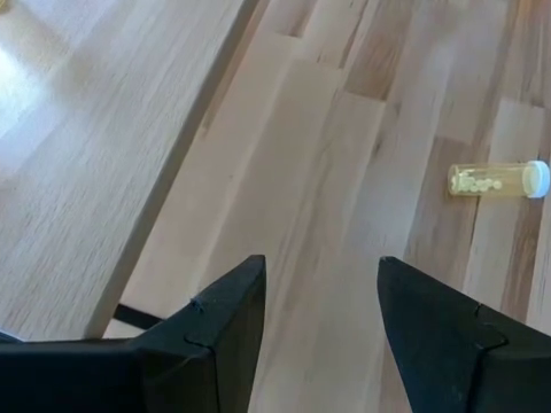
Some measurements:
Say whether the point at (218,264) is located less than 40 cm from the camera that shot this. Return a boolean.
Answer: True
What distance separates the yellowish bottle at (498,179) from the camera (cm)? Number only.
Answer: 27.1
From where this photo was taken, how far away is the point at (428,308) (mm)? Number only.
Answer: 74
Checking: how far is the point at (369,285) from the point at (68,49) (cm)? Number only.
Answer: 22.5
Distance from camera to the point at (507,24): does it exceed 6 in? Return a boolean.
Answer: True
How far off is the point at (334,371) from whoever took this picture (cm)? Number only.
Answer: 24.9
